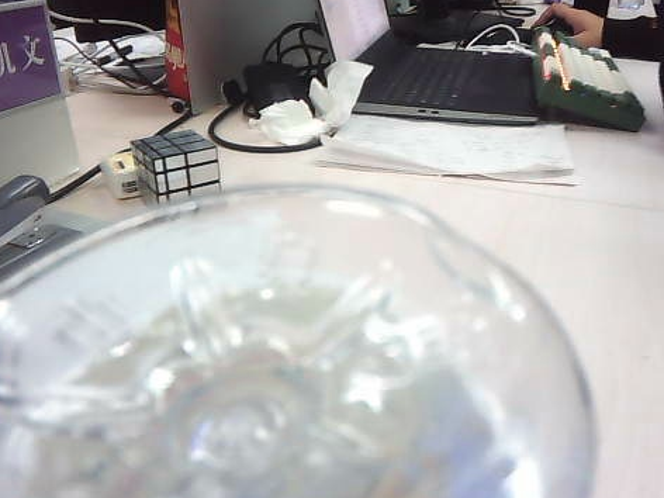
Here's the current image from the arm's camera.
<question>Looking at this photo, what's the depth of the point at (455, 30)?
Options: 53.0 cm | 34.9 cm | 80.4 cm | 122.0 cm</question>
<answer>122.0 cm</answer>
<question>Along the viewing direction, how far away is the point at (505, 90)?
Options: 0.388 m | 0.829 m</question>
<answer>0.829 m</answer>
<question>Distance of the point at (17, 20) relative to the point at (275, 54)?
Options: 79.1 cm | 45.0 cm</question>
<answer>45.0 cm</answer>
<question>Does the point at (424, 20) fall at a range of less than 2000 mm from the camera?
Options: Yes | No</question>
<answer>Yes</answer>
